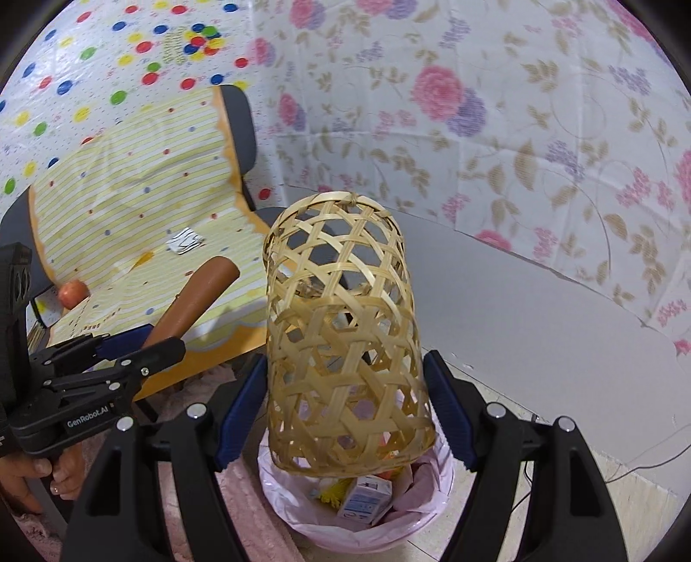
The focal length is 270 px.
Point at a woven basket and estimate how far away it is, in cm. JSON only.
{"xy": [349, 404], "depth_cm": 9.3}
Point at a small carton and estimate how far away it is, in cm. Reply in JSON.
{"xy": [368, 496], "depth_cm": 35.1}
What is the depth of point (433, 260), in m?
0.583
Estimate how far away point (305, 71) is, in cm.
52.7
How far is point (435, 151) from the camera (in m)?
0.435
